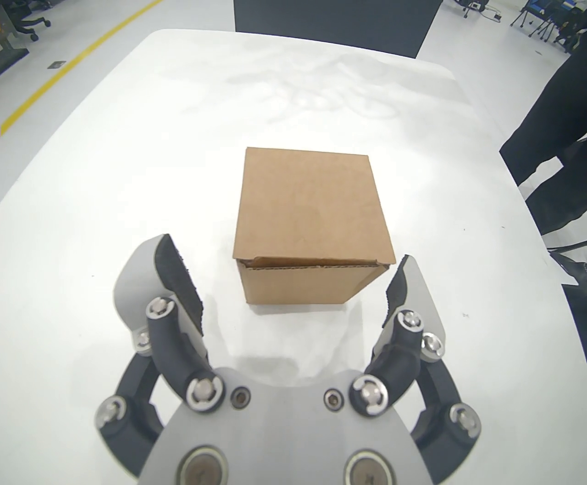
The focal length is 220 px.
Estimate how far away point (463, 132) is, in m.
0.30
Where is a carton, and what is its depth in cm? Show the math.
Pixel: (309, 224)
Opposite edges: (236, 225), (386, 225)
Apparent size = 386 − 236 = 150 px
Real size ≈ 7.6 cm
Depth = focal length × real size / apparent size = 220 × 7.6 / 150 = 11.1 cm
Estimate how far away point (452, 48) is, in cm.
235.2
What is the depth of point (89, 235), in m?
0.19
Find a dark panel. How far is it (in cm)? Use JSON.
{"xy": [330, 20], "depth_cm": 75.4}
